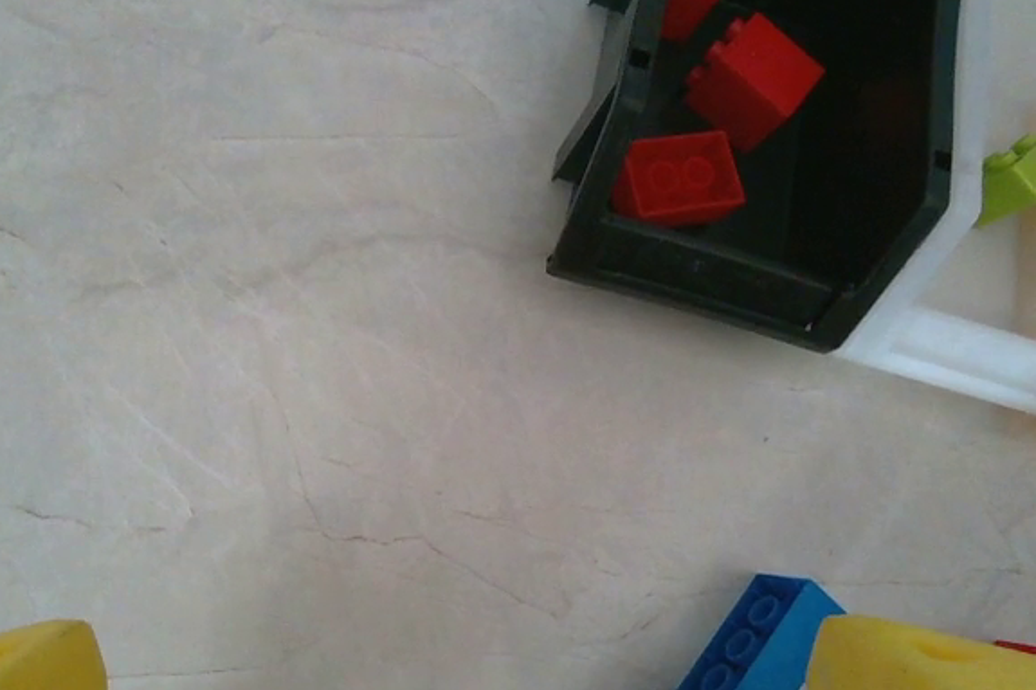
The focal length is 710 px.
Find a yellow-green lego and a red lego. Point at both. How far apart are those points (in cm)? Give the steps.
Yellow-green lego: pixel (1009, 172), depth ≈ 31.2 cm
Red lego: pixel (757, 76), depth ≈ 28.8 cm
Difference in the image plane ≈ 12.7 cm
Depth difference = 31.2 - 28.8 = 2.4 cm
Total distance = sqrt(difference in the image plane^2 + depth difference^2) = sqrt(12.7^2 + 2.4^2) = 12.9 cm
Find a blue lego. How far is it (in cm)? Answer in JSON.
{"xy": [745, 680], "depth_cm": 24.2}
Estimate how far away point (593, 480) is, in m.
0.279
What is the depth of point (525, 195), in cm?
29.7
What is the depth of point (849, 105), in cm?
29.3
